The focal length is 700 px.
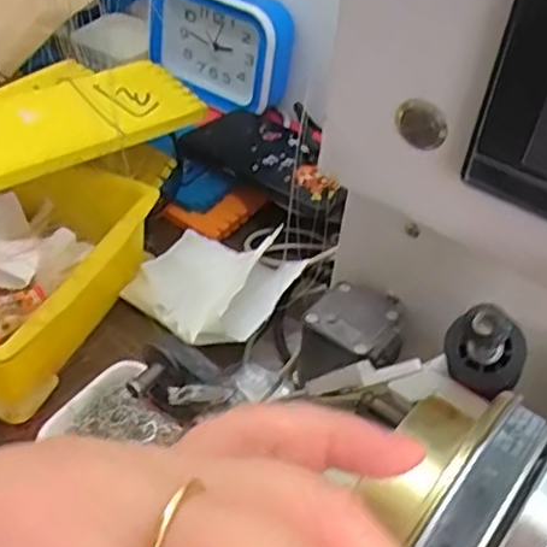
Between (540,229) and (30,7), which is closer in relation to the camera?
(540,229)

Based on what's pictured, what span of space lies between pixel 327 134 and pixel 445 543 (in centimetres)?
18.1

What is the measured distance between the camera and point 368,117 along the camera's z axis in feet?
0.959

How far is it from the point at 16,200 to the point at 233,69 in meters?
0.251

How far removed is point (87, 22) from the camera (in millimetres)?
706

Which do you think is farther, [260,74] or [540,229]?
[260,74]

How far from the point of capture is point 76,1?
598 millimetres

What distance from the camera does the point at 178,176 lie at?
58.3 centimetres

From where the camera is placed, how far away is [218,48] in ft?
2.145

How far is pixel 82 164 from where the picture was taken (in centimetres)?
48.6

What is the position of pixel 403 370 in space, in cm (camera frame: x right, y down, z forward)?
(4.8, 3.6, 26.3)

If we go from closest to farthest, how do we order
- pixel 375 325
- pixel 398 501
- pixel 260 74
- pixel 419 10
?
pixel 398 501, pixel 419 10, pixel 375 325, pixel 260 74

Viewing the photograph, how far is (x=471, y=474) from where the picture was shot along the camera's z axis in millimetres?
204

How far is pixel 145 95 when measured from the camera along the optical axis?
1.742 ft

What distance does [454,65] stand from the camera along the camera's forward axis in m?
0.256

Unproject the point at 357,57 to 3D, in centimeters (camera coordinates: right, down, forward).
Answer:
(3.3, -8.6, 27.9)

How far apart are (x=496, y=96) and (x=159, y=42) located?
50.7 centimetres

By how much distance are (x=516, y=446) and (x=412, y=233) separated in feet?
0.527

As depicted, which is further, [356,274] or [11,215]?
[11,215]

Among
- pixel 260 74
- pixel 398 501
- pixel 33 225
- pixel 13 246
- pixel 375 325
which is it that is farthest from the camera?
pixel 260 74

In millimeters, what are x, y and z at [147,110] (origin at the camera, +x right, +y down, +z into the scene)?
(-95, -123, 523)

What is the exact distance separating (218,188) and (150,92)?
0.098m

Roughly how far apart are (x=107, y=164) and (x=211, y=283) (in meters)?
0.114
